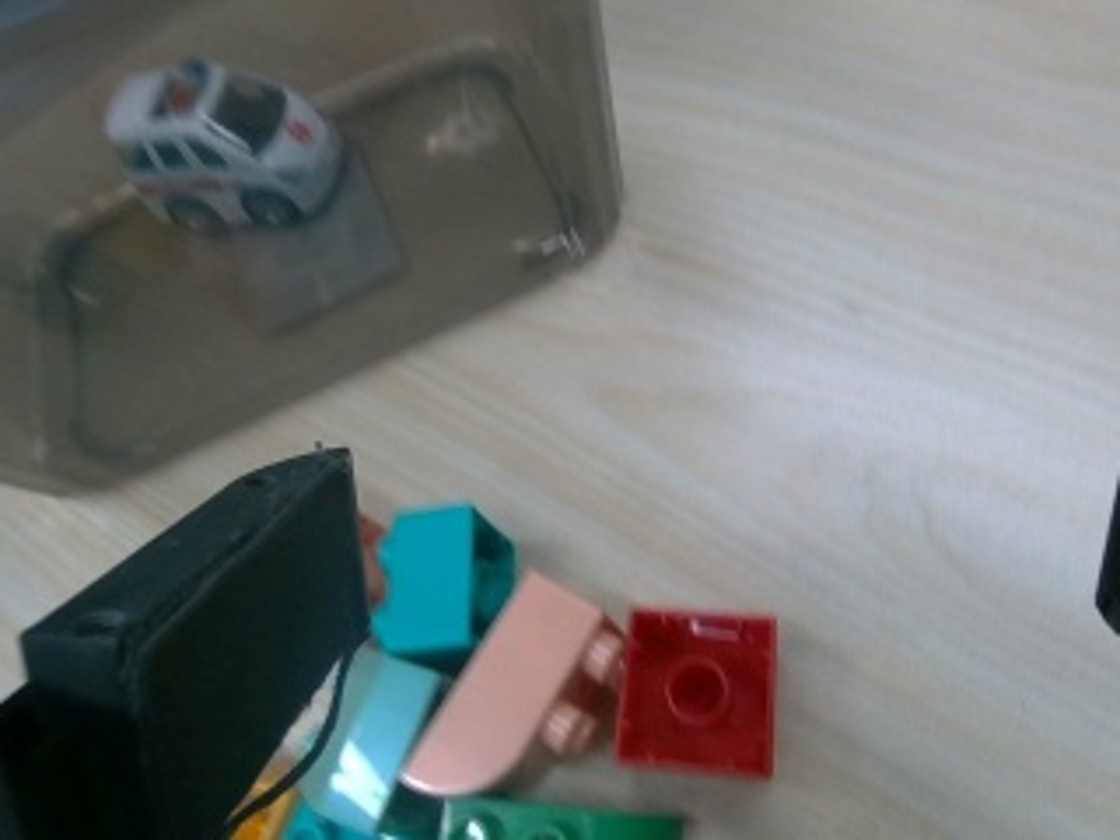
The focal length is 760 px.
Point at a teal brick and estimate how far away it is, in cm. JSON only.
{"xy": [435, 579], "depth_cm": 16.5}
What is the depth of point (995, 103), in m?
0.246
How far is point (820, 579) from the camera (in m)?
0.185
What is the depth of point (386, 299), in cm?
24.0
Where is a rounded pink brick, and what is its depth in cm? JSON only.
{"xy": [505, 687], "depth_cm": 15.3}
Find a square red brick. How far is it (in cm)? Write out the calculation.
Position in the image: (694, 687)
Edge pixels: (693, 768), (701, 615)
Span in pixels = √((701 − 693)² + (768 − 615)²) = 153 px
True span ≈ 3.0 cm
Depth = focal length × true span ÷ span in pixels = 760 × 3.0 ÷ 153 = 14.9 cm
